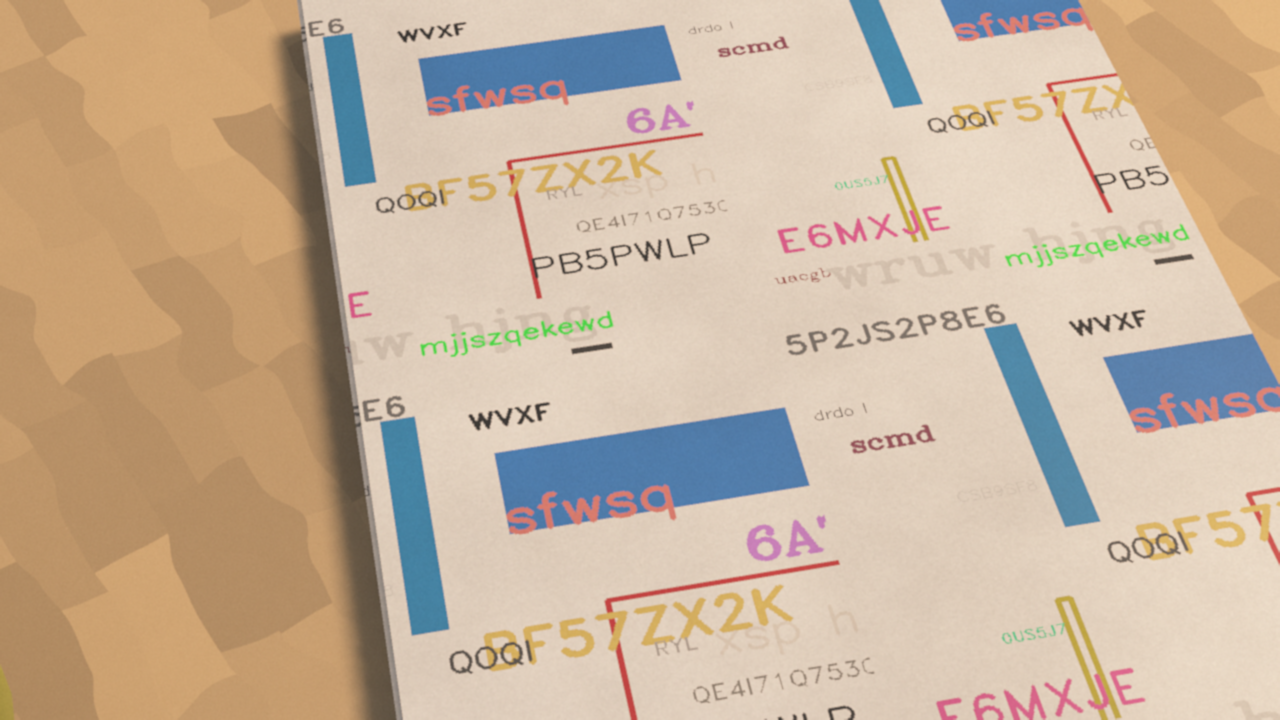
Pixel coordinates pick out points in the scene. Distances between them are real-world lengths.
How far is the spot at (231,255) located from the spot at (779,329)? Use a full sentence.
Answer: Between the spot at (231,255) and the spot at (779,329), the distance is 11 centimeters.
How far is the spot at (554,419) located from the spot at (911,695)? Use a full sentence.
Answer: Between the spot at (554,419) and the spot at (911,695), the distance is 8 centimeters.
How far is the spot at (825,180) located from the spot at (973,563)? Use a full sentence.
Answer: Between the spot at (825,180) and the spot at (973,563), the distance is 10 centimeters.
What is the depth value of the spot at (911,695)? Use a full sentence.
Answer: The camera sees the spot at (911,695) at a depth of 37 centimeters.
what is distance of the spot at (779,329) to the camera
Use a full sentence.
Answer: From the lens, the spot at (779,329) is about 42 centimeters away.
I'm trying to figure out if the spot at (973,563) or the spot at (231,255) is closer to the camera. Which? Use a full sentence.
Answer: In the depth comparison of the spot at (973,563) and the spot at (231,255), the closer one is the spot at (973,563).
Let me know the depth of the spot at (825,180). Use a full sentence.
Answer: Seen from the camera, the spot at (825,180) lies at a depth of 45 centimeters.
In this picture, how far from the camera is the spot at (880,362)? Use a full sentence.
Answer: In this image, the depth of the spot at (880,362) is roughly 42 centimeters.
